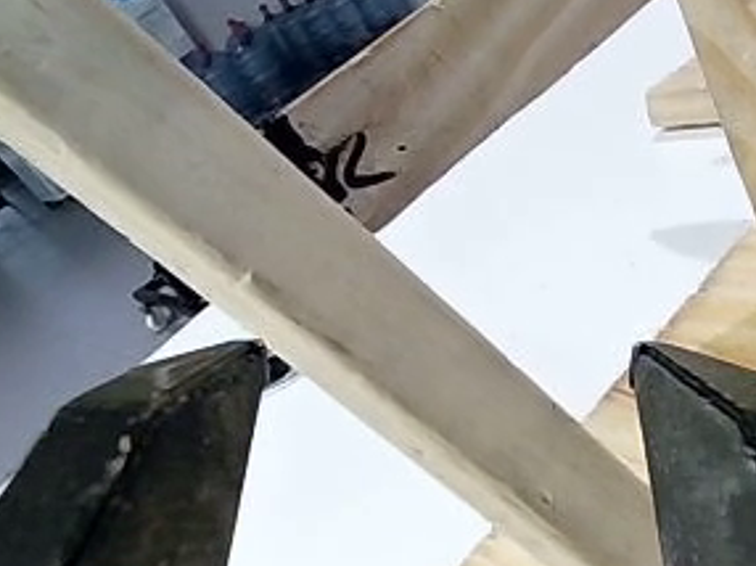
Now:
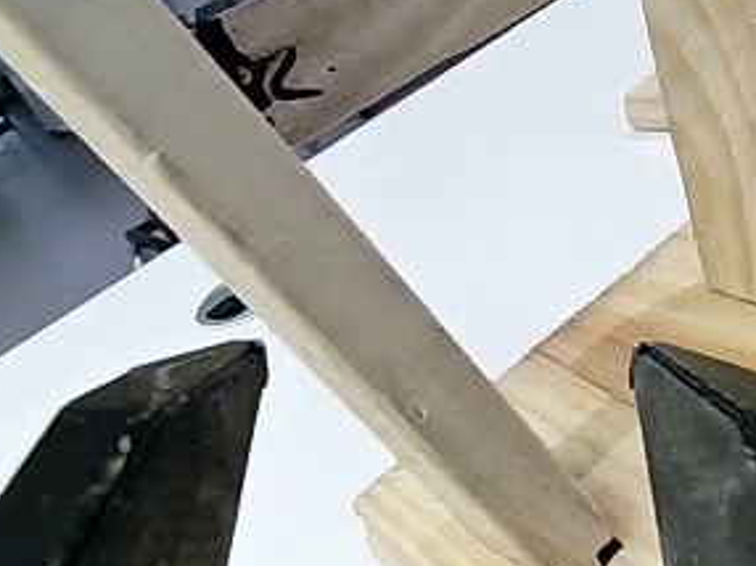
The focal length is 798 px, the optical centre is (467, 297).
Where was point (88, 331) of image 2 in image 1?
hidden
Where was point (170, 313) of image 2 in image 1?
hidden
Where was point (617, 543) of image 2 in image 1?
out of view
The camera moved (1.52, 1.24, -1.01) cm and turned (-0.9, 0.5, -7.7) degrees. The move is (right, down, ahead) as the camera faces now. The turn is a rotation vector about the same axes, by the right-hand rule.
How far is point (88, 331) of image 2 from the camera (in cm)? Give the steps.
Match in image 1: hidden, so can't triangulate
Depth by eye ~ 44.0 cm
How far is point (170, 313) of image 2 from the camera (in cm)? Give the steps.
Match in image 1: hidden, so can't triangulate
Depth by eye ~ 42.2 cm
